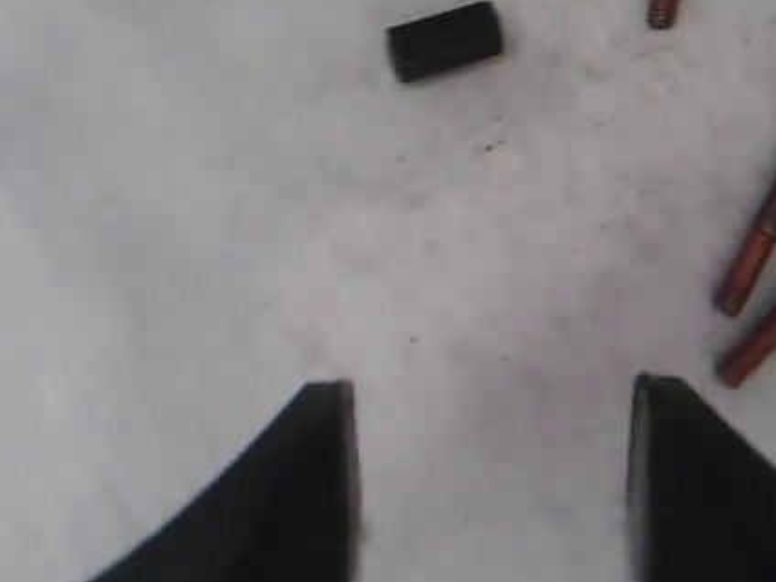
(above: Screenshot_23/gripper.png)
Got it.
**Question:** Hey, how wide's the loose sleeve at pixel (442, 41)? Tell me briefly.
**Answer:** About 1.8 cm, judging by the image.

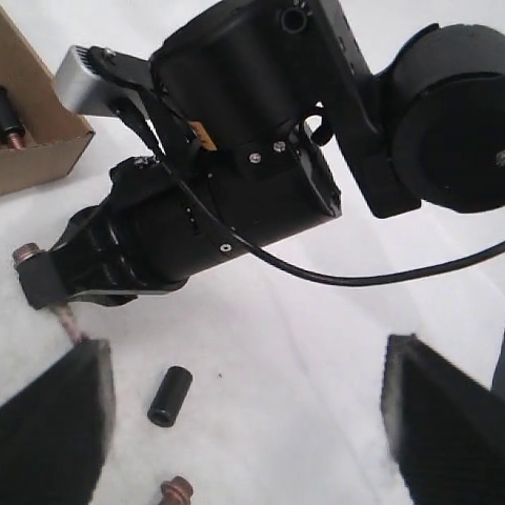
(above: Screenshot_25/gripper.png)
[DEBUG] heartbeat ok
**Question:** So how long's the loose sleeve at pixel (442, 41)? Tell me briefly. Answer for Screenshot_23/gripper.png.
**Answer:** Approximately 3.6 cm.

